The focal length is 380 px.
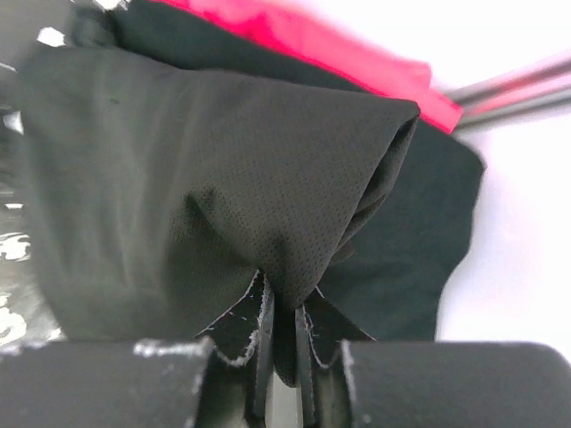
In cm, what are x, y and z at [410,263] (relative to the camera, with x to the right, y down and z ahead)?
(9.5, 3.8, 29.1)

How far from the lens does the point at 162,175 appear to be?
0.164 metres

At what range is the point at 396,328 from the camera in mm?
297

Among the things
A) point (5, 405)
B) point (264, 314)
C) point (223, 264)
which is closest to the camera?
point (5, 405)

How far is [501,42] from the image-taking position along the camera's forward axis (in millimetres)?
265

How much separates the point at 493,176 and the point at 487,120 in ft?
0.165

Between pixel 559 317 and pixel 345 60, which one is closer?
pixel 559 317

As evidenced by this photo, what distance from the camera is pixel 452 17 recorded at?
0.252 metres

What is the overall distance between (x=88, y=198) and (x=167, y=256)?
0.089 meters

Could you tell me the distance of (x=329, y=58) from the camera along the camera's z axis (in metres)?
0.257

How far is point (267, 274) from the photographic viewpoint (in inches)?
4.92

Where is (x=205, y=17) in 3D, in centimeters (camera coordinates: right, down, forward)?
(-4.9, -12.0, 23.5)

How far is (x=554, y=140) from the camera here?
10.23 inches

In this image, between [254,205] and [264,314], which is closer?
[264,314]

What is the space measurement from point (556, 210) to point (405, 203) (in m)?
0.095

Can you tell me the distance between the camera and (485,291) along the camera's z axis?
0.915ft

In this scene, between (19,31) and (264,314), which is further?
(19,31)

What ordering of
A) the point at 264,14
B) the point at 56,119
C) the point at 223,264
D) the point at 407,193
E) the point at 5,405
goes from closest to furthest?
1. the point at 5,405
2. the point at 223,264
3. the point at 56,119
4. the point at 264,14
5. the point at 407,193

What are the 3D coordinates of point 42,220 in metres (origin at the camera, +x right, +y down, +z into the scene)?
(-0.143, 0.004, 0.224)

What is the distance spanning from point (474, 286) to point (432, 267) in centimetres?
3.4

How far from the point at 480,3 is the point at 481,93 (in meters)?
0.099

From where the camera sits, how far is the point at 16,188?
0.261 meters
